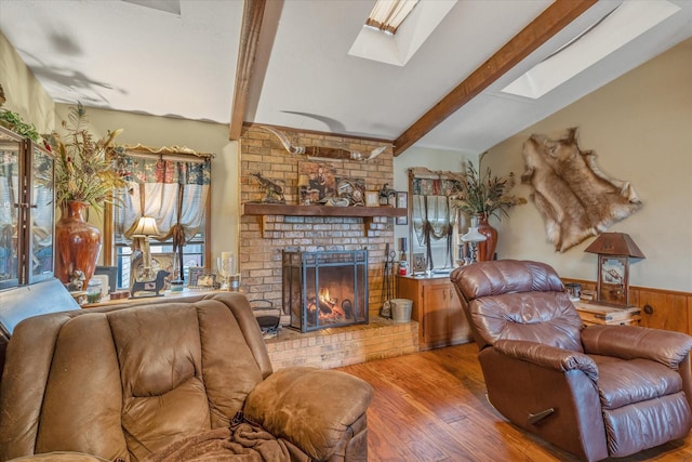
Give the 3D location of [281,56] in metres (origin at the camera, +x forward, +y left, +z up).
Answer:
(2.59, 0.52, 1.41)

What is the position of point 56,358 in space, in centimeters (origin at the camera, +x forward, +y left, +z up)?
(122, 111, -49)

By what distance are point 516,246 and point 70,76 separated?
5.05 metres

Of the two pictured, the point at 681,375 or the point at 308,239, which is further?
the point at 308,239

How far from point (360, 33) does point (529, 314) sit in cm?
258

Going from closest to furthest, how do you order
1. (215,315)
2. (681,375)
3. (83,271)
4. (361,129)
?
(215,315) < (681,375) < (83,271) < (361,129)

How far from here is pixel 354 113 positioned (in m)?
3.45

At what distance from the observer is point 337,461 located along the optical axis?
3.87 ft

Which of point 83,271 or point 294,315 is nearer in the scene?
point 83,271

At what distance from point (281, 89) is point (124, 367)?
2528mm

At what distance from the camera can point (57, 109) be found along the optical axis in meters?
2.91

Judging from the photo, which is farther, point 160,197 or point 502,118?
point 502,118

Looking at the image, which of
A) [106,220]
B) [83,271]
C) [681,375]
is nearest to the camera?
[681,375]

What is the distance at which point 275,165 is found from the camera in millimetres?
3576

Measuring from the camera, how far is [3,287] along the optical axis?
165 centimetres

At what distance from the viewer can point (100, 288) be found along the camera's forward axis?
2383 millimetres

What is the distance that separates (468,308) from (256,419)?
5.36ft

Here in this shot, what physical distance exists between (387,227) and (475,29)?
2269 mm

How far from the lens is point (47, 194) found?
2.16 meters

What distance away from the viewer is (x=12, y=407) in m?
1.09

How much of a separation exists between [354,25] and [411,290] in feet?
8.95

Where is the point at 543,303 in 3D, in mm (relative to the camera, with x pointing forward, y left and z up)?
(2488, -1540, -565)

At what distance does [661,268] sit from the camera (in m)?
2.89
